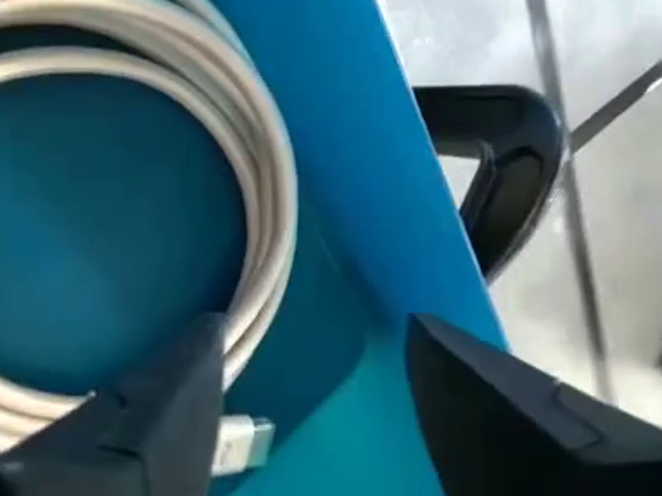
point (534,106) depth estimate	0.219 m
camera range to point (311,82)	0.159 m
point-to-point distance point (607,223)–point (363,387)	2.075 m
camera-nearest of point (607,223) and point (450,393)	point (450,393)
